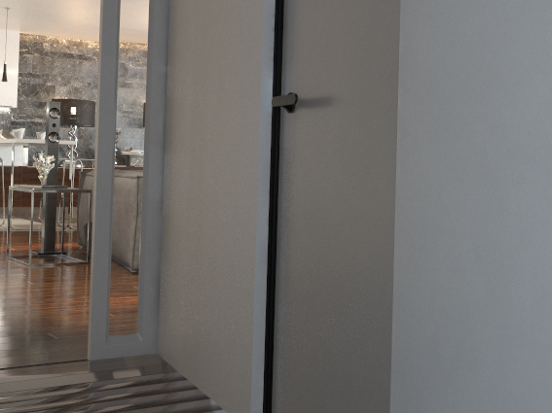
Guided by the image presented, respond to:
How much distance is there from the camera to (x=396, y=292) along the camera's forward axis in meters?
1.43

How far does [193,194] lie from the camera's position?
10.3 ft

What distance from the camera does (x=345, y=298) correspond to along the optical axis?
6.98 ft

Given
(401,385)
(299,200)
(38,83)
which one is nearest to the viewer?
(401,385)

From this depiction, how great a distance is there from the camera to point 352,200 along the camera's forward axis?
209 cm

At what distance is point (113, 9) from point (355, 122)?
5.47ft

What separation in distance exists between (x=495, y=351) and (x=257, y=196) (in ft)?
4.65

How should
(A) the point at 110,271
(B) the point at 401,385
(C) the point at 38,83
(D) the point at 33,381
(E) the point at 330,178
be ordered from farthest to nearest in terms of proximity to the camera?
(C) the point at 38,83, (A) the point at 110,271, (D) the point at 33,381, (E) the point at 330,178, (B) the point at 401,385

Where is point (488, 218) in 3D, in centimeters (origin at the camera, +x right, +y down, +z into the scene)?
(30, 2, 120)

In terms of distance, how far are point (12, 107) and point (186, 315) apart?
912 centimetres

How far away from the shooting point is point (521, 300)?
113 centimetres

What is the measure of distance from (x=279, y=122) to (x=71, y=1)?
7.33 meters

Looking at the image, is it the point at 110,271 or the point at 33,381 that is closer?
the point at 33,381

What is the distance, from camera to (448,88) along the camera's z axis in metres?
1.29

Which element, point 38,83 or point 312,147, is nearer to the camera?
point 312,147

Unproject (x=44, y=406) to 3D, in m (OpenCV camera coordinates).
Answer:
(-0.73, 0.63, 2.79)

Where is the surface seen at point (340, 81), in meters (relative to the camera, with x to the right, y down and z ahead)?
(0.16, -0.32, 2.16)

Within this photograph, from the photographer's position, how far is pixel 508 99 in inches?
45.4

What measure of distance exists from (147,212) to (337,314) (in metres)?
1.54

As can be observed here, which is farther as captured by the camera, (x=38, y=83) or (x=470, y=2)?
(x=38, y=83)

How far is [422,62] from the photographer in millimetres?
1356

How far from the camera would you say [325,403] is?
2.23 m

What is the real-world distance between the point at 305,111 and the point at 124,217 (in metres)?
1.36
